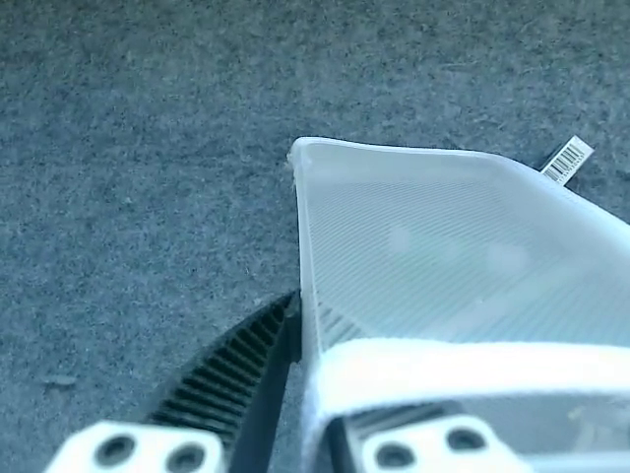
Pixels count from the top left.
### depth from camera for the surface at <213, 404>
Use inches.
3 in.

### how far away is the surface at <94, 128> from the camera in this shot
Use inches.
12 in.

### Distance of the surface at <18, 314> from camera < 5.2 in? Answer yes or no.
No.

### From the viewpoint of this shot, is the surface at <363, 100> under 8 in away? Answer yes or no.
No.

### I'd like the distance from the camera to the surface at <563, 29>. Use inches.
12 in.

